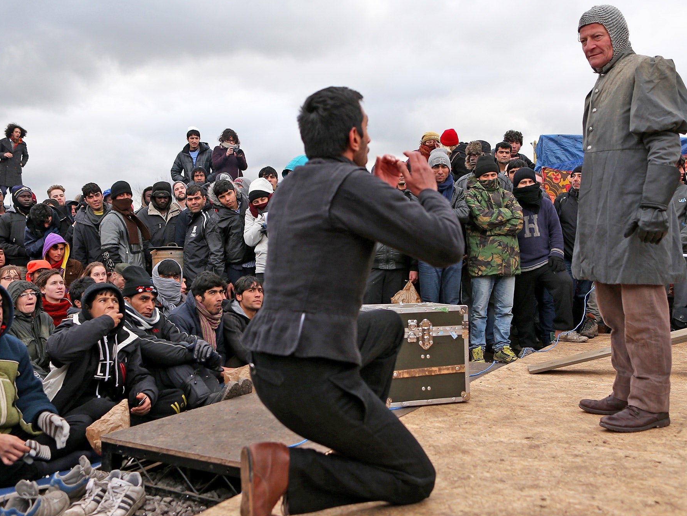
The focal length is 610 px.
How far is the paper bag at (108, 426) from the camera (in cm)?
379.3
